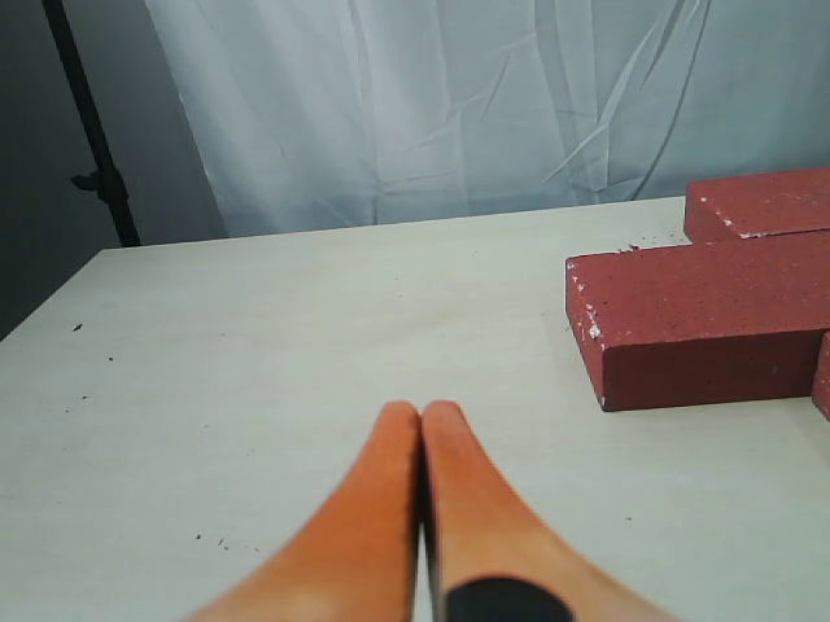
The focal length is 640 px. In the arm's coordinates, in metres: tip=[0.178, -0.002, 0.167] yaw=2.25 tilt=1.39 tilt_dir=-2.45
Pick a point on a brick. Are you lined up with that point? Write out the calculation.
Brick: at (698, 323)
Spot straight below the gripper: below the picture
Error right in the picture ~ 0.158 m
Error up in the picture ~ 0.229 m
Picture right, in the arm's axes = (cos(yaw), sin(yaw)) = (cos(2.25), sin(2.25)) = (-0.628, 0.778)
Picture up, in the arm's axes = (-sin(yaw), cos(yaw)) = (-0.778, -0.628)
Move = error right * picture right + error up * picture up = 0.158 * (-0.628, 0.778) + 0.229 * (-0.778, -0.628) = (-0.277, -0.021) m
New position = tip + move = (0.178, -0.002) + (-0.277, -0.021) = (-0.099, -0.023) m
Distance to move = sqrt((-0.277)**2 + (-0.021)**2) = 0.278 m
Lined up (within 0.02 m)? 0.278 >= 0.02, so no
